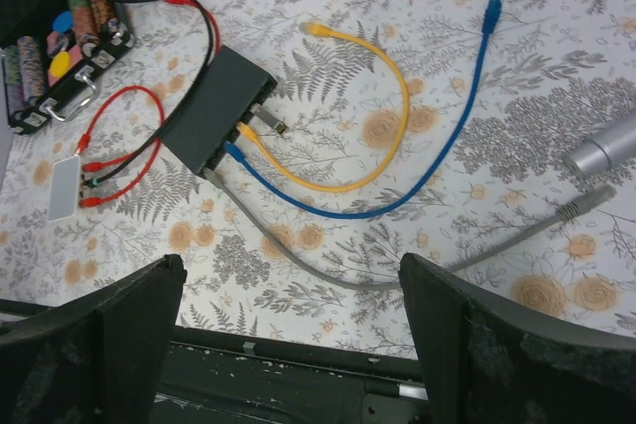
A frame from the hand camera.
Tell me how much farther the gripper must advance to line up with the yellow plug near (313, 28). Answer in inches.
16
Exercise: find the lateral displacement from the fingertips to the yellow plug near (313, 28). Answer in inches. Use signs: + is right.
1
